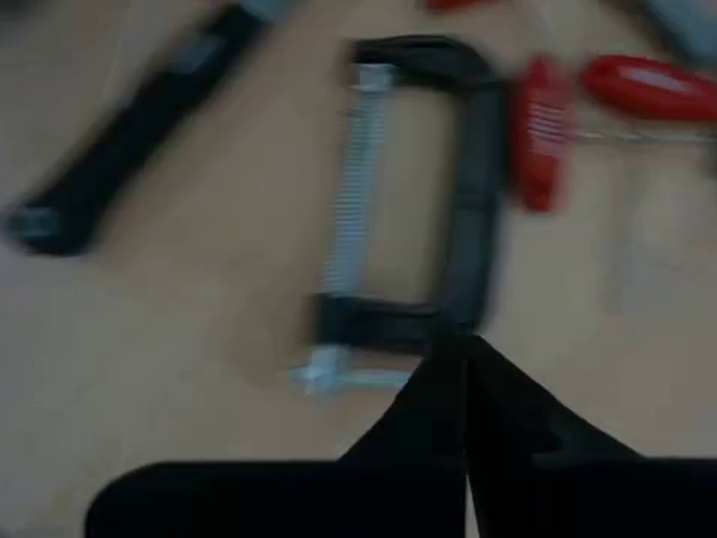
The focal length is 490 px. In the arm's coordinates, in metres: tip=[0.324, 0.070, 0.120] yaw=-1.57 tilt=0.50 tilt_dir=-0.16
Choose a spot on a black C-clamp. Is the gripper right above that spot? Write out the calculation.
Black C-clamp: at (432, 60)
Where the gripper would land: (412, 352)
Error right in the picture ≈ 0.009 m
Error up in the picture ≈ 0.139 m
Picture right, in the arm's axes = (cos(yaw), sin(yaw)) = (cos(-1.57), sin(-1.57)) = (0.001, -1.000)
Picture up, in the arm's axes = (-sin(yaw), cos(yaw)) = (1.000, 0.001)
Move = error right * picture right + error up * picture up = 0.009 * (0.001, -1.000) + 0.139 * (1.000, 0.001) = (0.139, -0.009) m
New position = tip + move = (0.324, 0.070) + (0.139, -0.009) = (0.463, 0.061) m
Length of the move = sqrt(0.139^2 + (-0.009)^2) = 0.139 m
Lined up (within 0.02 m)? 0.139 >= 0.02, so no
